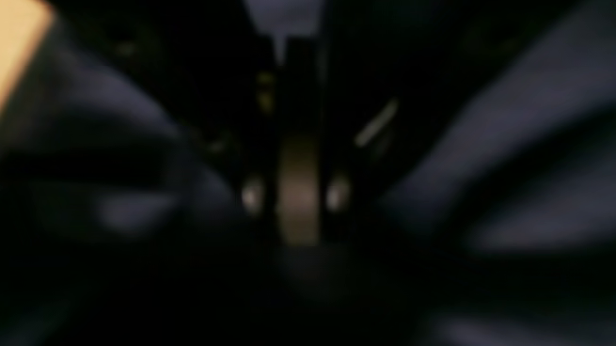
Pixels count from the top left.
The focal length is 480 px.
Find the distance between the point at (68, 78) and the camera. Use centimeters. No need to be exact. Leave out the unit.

15

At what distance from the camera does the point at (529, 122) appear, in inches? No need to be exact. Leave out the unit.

5

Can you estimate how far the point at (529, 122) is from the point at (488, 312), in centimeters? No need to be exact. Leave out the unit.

5

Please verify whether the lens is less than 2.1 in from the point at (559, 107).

no

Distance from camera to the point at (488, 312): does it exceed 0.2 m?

no

